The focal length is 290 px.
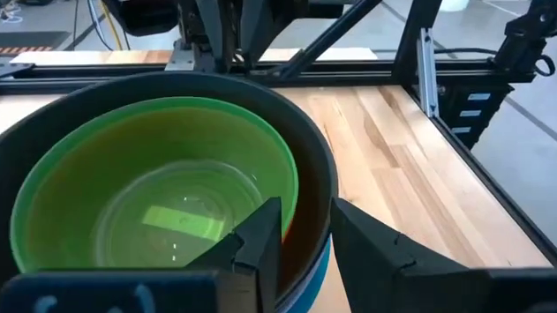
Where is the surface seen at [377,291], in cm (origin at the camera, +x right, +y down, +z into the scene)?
(2.3, 3.2, 6.6)

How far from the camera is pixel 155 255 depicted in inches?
5.68

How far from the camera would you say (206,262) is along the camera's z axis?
2.36 inches

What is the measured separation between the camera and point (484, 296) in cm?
3.6

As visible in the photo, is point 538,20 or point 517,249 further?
point 538,20

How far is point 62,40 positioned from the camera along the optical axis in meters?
2.661

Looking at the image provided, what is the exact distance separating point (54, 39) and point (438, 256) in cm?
354.9

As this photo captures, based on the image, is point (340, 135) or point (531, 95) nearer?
point (340, 135)

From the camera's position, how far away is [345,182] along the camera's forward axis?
35.7 cm

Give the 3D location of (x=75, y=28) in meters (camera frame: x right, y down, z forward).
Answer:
(-1.965, -1.239, 2.766)

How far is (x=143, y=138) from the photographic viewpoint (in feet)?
0.552

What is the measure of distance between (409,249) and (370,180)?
30.7 centimetres

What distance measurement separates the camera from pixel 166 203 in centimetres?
16.4

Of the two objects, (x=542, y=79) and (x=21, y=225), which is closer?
(x=21, y=225)

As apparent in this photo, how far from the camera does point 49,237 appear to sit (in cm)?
12.5

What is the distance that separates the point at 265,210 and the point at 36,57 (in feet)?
2.334

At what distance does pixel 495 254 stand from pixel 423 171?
0.405 feet
